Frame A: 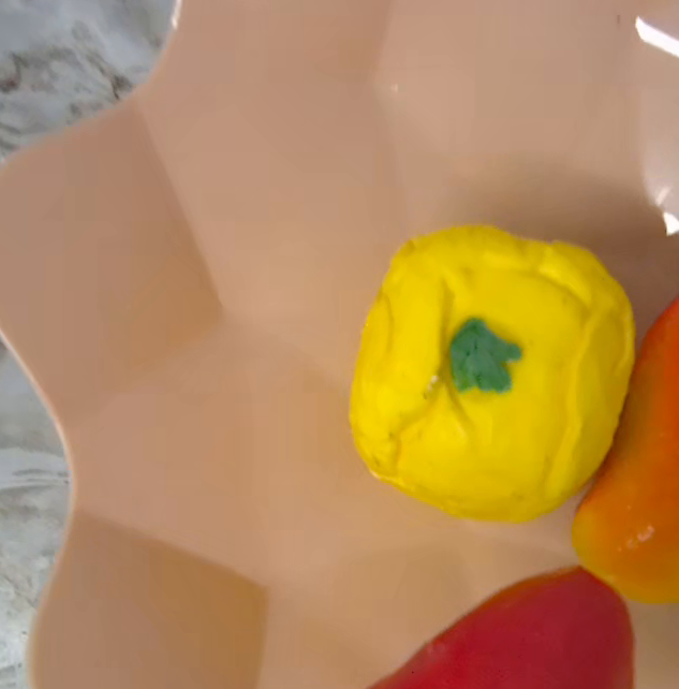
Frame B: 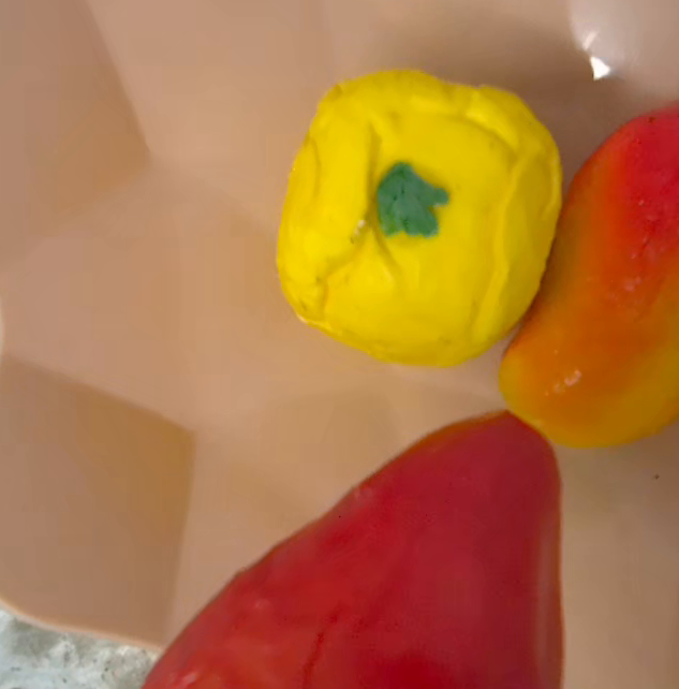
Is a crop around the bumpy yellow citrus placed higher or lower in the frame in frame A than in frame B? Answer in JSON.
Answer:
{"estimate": "lower"}
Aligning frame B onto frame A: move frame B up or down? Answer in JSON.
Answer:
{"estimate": "down"}
